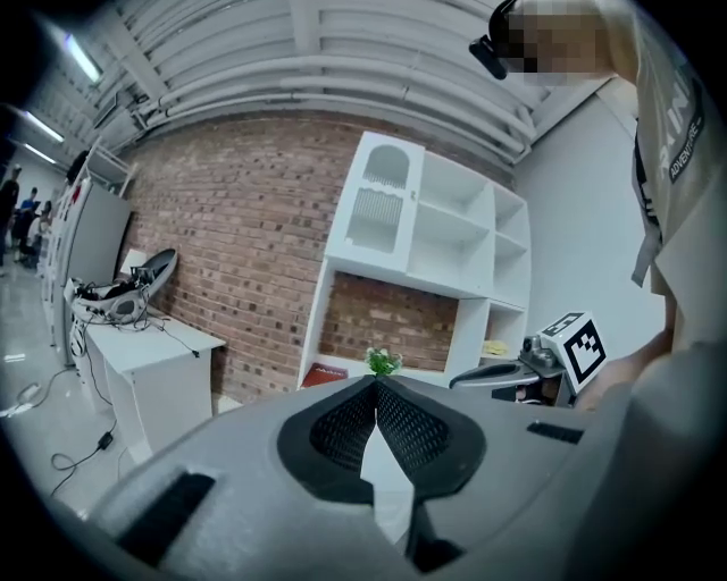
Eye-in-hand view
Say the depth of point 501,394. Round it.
about 0.15 metres
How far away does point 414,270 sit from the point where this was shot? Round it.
about 0.88 metres
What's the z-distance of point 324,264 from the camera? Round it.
about 0.60 metres
